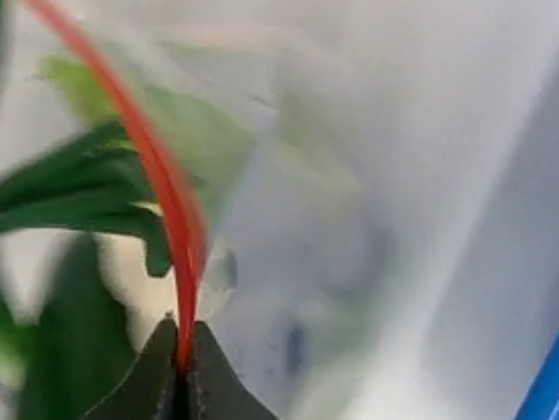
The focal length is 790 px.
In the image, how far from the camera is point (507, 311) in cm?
41.9

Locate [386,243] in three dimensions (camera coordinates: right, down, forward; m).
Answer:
(0.056, 0.016, 0.429)

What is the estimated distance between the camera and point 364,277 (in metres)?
0.43

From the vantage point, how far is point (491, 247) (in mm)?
422

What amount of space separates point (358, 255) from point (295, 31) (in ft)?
0.41

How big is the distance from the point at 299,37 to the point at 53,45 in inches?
5.63

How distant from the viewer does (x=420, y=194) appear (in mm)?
428

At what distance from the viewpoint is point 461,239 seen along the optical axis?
16.70 inches

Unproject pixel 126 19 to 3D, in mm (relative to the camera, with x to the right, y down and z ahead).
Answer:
(-89, -111, 454)

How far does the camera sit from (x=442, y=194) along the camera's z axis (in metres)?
0.43

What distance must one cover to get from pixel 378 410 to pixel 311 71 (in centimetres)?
18.6

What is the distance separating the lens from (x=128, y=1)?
1.489 feet

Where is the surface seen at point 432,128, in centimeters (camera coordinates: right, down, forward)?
(7.9, -4.4, 42.8)

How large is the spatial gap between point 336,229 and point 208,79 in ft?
0.36

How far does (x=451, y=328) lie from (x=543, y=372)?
131 mm

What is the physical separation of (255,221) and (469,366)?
13.7cm

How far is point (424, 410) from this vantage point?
42.2 centimetres

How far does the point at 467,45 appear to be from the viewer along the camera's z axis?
42.8 centimetres
